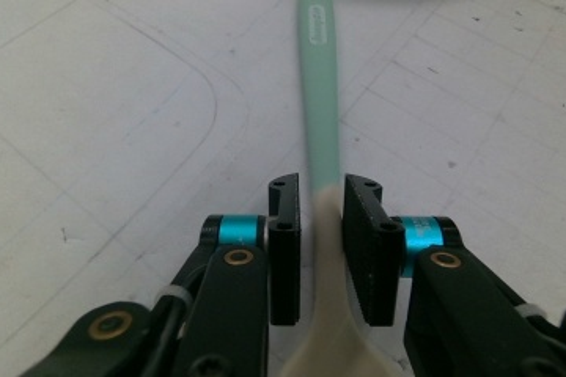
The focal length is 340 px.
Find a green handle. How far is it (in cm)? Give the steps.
Pixel: (318, 95)
Edges: (302, 97), (337, 95)
Apparent size = sqrt((337 - 302)^2 + (97 - 95)^2) = 35 px
Real size: about 1.3 cm
Depth = focal length * real size / apparent size = 340 * 1.3 / 35 = 12.6 cm
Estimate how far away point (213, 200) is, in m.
0.11
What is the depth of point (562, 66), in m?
0.14
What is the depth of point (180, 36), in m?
0.14
